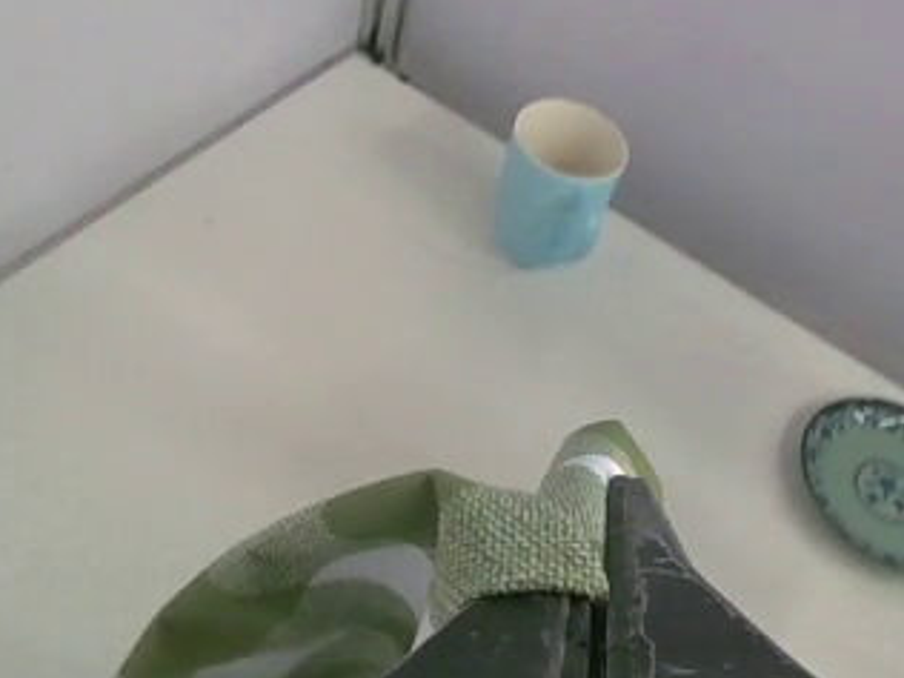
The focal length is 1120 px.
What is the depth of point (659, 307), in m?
0.85
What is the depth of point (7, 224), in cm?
68.4
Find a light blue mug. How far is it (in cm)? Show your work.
Location: (567, 153)
Edge pixels: (528, 268), (583, 105)
Span in the image = √((583 - 528)² + (268 - 105)²) = 172 px
Real span ≈ 12.4 cm
Depth = focal length · real span / span in the image = 1120 · 12.4 / 172 = 80.7 cm
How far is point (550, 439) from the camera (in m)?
0.74
